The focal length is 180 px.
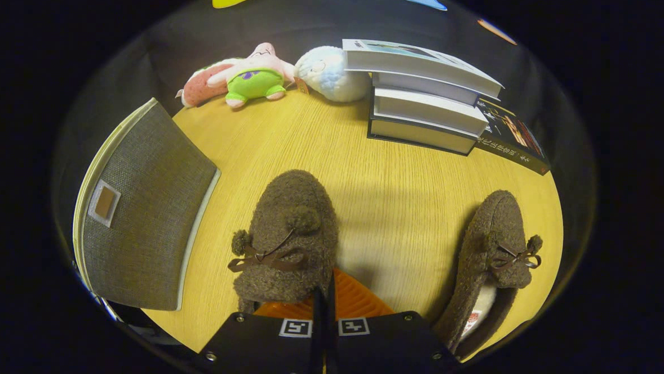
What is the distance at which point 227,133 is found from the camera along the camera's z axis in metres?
0.312

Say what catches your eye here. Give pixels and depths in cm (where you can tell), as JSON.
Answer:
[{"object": "wooden tabletop", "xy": [400, 196], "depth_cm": 21.1}, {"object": "storage box", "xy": [146, 212]}, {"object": "white plush toy", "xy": [330, 71], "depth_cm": 25.9}]

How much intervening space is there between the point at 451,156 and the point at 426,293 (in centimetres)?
22.2

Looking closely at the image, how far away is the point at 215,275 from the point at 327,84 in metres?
0.370

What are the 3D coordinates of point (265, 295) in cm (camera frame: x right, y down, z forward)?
(-4.0, 7.4, 8.8)

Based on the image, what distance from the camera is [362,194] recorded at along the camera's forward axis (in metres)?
0.217

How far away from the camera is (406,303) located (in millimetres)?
142

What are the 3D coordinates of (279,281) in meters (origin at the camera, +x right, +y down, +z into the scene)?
(-0.032, 0.065, 0.095)

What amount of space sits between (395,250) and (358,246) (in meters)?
0.041

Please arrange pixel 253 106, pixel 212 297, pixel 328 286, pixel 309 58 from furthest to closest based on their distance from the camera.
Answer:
pixel 253 106
pixel 309 58
pixel 212 297
pixel 328 286

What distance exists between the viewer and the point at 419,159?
24.0 centimetres

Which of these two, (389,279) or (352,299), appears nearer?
(352,299)

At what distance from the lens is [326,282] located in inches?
4.20

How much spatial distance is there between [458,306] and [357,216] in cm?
15.3

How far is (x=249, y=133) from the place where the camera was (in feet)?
0.992

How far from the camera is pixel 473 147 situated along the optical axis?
0.223m

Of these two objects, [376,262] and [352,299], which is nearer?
[352,299]

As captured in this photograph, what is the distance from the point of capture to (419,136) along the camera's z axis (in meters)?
0.245
